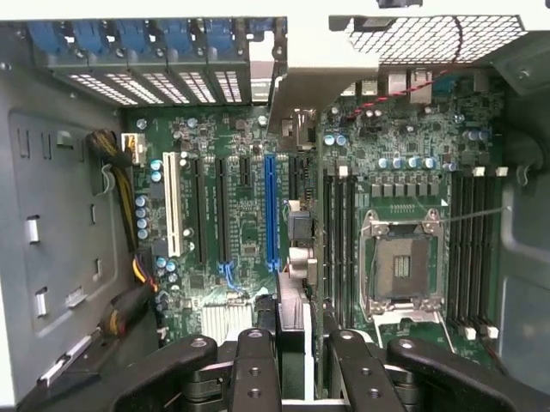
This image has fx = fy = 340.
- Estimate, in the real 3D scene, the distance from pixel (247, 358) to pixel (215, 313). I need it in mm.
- Around 214 mm.
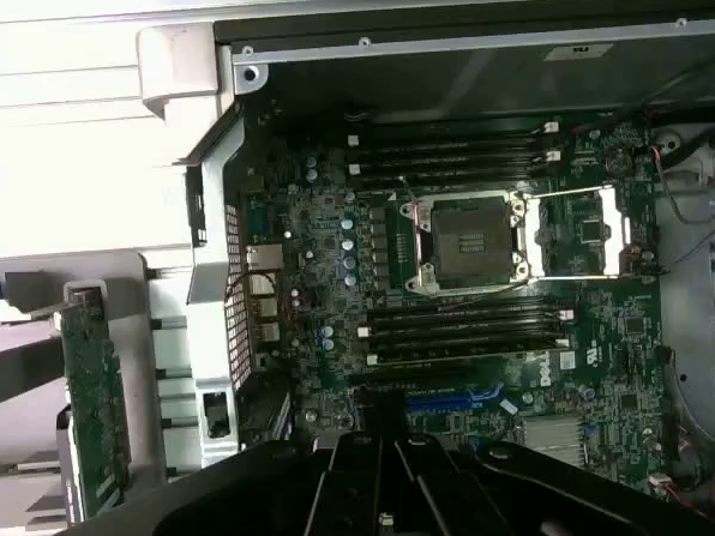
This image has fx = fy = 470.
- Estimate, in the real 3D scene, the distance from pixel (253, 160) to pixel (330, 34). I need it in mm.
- Around 91 mm.
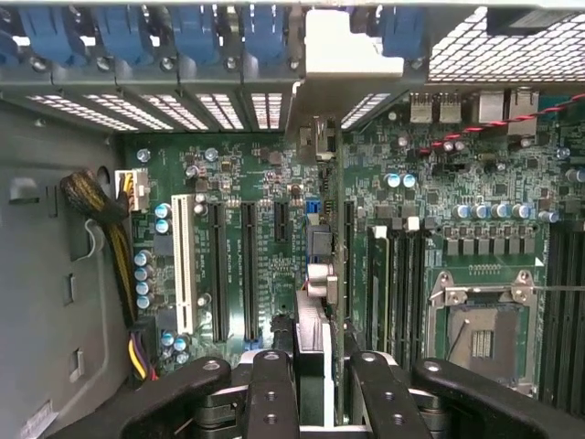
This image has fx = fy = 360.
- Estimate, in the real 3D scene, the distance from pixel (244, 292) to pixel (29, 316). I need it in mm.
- Around 117 mm.
